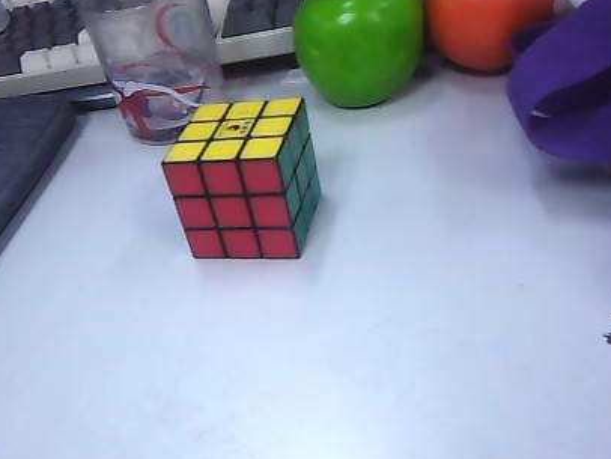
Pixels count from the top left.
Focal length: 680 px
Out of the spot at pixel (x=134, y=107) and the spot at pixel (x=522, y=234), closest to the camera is the spot at pixel (x=522, y=234).
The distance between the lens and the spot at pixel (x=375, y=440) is 243mm.
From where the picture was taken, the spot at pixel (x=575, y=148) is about 314mm away.
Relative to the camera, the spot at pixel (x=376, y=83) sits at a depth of 428mm.
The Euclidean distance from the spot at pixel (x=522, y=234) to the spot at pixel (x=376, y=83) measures 151mm.
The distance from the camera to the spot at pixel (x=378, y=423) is 248mm.
